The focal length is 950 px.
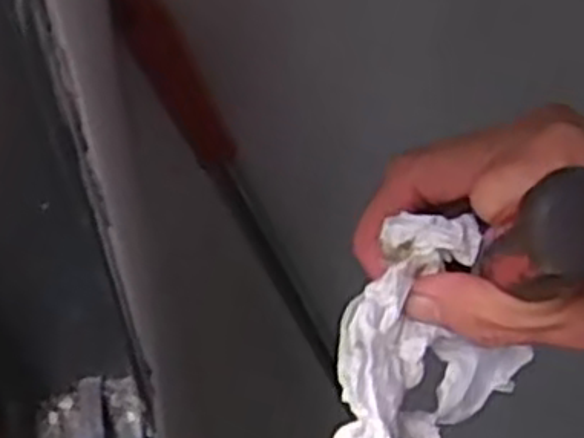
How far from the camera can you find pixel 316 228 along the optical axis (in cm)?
65.3

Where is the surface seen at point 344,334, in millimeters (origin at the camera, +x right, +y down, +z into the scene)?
(16, 36, 298)

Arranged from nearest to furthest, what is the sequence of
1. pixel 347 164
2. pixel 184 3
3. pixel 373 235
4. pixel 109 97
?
pixel 373 235, pixel 109 97, pixel 184 3, pixel 347 164

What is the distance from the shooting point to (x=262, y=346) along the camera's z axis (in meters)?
0.847

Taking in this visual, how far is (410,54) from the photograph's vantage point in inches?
22.49

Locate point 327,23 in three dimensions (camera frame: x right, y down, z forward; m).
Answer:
(0.021, -0.117, 0.565)

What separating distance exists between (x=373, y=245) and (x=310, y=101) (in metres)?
0.309

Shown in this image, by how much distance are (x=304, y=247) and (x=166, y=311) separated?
0.641 feet

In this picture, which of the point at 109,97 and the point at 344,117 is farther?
the point at 344,117

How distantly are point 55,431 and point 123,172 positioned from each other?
0.187 metres

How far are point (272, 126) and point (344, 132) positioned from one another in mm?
47

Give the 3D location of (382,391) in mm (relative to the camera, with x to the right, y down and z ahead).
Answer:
(27, 52, 287)

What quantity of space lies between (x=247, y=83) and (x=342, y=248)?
137mm

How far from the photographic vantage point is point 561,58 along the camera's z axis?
55.5cm

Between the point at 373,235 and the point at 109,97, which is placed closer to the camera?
the point at 373,235

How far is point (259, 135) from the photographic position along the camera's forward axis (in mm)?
617

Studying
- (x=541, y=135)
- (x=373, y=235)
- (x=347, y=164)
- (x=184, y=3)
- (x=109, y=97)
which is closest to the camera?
(x=541, y=135)

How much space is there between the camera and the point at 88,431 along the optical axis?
37.2cm

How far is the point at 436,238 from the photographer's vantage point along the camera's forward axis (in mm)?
295

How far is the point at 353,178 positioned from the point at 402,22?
12.1cm

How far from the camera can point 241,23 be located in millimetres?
570

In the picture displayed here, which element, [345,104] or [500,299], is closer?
[500,299]

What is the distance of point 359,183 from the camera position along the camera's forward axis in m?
0.635
